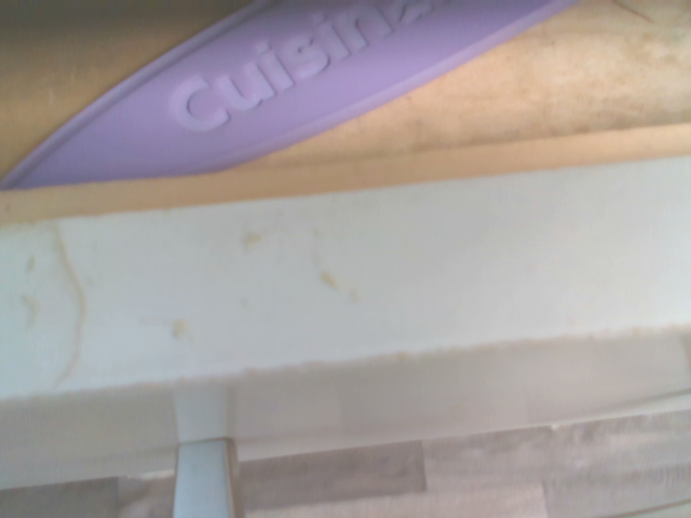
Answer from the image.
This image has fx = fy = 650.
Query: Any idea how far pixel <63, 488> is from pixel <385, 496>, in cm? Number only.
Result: 40.6
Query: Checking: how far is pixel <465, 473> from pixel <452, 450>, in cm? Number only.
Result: 3.1
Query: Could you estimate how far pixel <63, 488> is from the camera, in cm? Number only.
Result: 83.1
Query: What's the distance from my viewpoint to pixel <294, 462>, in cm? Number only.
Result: 84.1
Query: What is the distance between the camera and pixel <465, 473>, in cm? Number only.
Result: 83.8
